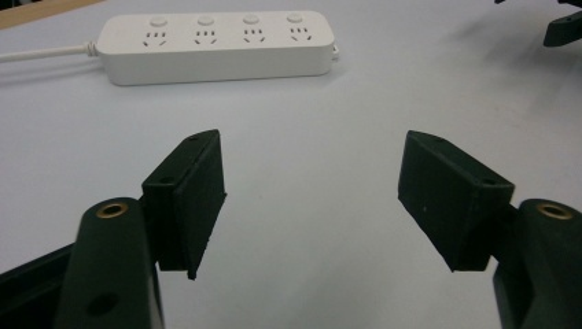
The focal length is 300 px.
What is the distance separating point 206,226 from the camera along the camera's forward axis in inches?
3.54

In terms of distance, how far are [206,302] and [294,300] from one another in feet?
0.151

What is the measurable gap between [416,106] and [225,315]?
0.739 feet

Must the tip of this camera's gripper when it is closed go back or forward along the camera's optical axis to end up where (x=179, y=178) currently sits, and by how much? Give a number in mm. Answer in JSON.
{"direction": "back", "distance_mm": 36}

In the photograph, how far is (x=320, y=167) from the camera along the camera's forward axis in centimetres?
21.5

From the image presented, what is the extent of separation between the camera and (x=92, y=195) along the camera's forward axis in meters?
0.193

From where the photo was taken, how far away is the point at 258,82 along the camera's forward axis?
0.275 metres

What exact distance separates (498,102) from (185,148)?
29.5 cm

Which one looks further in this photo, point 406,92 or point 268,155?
point 406,92

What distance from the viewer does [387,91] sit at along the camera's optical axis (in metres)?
0.277

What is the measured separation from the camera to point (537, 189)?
21.2 centimetres

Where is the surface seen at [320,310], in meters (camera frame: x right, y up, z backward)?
(0.015, -0.076, -0.155)

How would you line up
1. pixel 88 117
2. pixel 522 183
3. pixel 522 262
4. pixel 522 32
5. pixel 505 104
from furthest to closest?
pixel 522 32 > pixel 505 104 > pixel 88 117 > pixel 522 183 > pixel 522 262

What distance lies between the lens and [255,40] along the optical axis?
0.855 ft

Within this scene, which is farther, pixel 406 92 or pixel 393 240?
pixel 406 92

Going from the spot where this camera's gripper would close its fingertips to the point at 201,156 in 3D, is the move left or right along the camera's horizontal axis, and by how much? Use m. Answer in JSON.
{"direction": "left", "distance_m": 0.036}

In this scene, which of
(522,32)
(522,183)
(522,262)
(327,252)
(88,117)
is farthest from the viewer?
(522,32)

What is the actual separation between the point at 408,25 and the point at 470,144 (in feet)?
0.648

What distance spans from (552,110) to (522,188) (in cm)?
11.4

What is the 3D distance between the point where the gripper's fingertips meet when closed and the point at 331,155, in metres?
0.114

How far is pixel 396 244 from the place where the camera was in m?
0.181

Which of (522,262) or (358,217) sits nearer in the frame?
(522,262)

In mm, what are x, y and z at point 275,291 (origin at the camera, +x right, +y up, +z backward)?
(-9, -68, -161)

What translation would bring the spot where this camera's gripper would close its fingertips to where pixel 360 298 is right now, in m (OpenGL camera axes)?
(0.027, -0.070, -0.048)

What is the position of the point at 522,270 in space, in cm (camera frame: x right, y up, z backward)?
(5.1, -2.4, -6.6)

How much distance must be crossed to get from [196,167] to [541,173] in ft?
0.836

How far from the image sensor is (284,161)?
21.8cm
